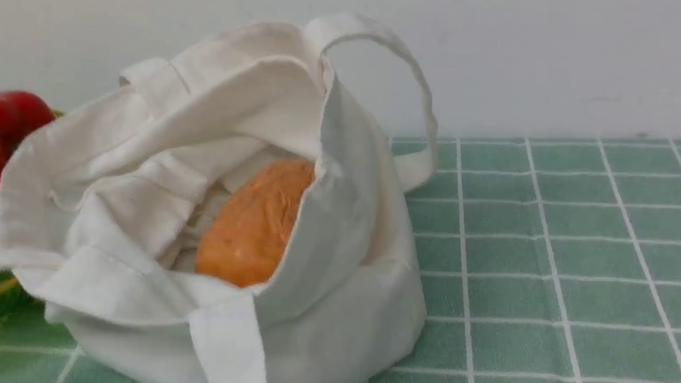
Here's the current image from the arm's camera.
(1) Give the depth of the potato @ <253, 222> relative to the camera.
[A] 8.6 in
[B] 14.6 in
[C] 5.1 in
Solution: [B]
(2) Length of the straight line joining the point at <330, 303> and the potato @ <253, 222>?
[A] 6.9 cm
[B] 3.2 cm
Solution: [A]
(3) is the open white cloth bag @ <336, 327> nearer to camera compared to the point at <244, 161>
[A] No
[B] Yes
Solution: [B]
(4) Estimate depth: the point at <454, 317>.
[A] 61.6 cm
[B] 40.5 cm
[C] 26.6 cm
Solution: [B]
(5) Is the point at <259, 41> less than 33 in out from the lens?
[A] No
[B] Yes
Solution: [B]
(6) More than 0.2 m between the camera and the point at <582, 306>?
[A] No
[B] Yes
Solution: [B]
